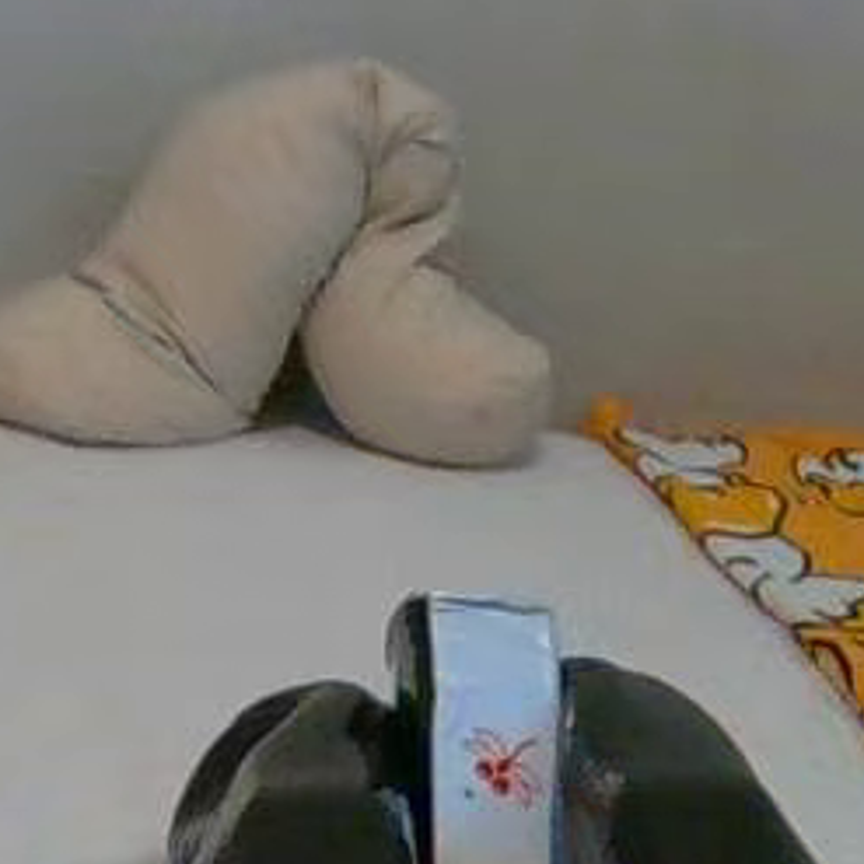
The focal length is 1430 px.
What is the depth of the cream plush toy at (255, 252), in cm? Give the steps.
Physical size: about 27.6 cm
Edges: (244, 430), (266, 77)
Size in the image = sqrt((266 - 244)^2 + (430 - 77)^2) = 354 px
Distance from the camera = focal length * physical size / size in the image = 1430 * 27.6 / 354 = 111.5 cm
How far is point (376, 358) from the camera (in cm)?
111.4
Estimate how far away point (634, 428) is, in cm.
128.6
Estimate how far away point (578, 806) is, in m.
0.081
